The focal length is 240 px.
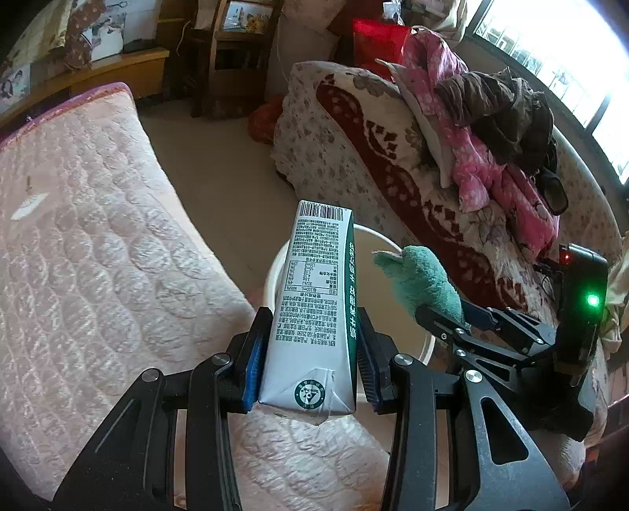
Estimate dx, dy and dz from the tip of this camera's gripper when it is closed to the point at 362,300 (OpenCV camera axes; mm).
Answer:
(92, 44, 297)

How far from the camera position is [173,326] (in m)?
0.143

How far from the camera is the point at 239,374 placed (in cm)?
7.2

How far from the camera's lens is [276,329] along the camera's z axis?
0.303 ft

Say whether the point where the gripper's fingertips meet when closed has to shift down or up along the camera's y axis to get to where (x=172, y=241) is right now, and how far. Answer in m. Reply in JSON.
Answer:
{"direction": "up", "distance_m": 0.048}

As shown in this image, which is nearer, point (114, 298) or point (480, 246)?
point (114, 298)

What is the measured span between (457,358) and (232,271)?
64.7 centimetres

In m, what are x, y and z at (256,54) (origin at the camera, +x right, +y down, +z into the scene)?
(-0.300, -1.119, 0.959)

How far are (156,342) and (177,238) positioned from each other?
3.52 inches

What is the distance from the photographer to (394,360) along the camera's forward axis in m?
0.077

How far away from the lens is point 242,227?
0.769 meters

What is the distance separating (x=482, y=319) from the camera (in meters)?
0.168

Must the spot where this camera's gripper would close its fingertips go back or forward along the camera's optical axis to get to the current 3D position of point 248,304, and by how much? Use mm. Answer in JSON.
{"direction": "forward", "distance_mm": 48}

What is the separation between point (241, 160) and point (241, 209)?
11.21 inches

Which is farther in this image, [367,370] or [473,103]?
[473,103]

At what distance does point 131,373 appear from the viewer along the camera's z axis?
0.371 feet

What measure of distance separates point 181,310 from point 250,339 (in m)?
0.093

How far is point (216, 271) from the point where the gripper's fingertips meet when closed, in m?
0.093

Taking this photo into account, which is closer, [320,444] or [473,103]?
[320,444]

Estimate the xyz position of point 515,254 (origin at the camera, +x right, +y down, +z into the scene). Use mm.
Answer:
(533, -8, 468)

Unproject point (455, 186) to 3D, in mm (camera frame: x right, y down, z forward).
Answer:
(354, -175, 502)

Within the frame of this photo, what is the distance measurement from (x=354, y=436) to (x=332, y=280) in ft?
0.407

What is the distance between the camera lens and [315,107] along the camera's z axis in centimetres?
61.8

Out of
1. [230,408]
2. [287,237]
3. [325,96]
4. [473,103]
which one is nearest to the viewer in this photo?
[230,408]

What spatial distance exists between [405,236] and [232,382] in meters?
0.570

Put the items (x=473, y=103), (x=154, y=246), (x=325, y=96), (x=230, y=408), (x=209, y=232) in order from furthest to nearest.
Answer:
(x=209, y=232)
(x=325, y=96)
(x=473, y=103)
(x=154, y=246)
(x=230, y=408)

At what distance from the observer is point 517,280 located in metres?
0.428
